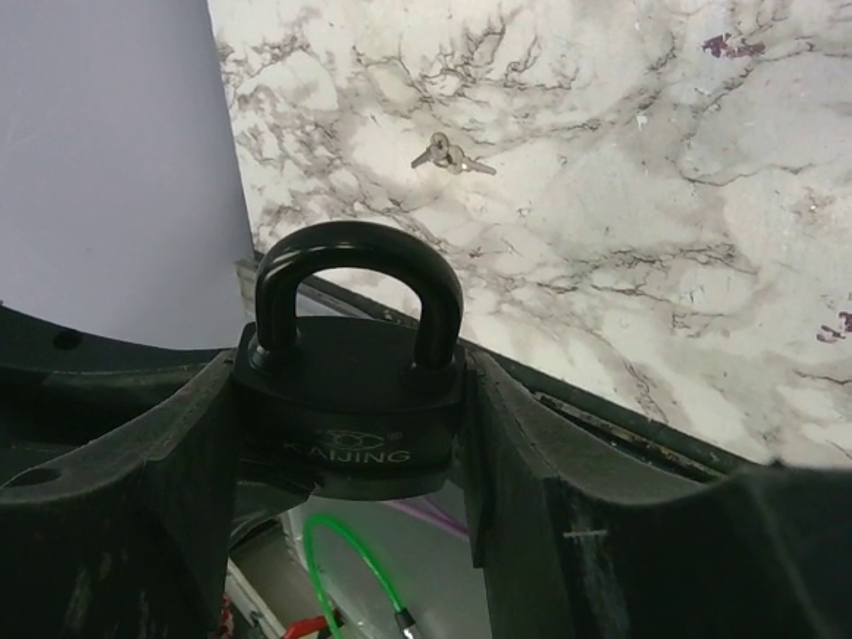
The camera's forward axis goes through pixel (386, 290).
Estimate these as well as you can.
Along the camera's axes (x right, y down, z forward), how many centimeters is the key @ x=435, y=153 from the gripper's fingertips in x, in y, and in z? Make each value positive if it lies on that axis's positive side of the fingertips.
(4.1, -11.7, 25.9)

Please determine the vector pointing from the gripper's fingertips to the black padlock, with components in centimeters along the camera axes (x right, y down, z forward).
(-0.2, 0.4, -2.5)

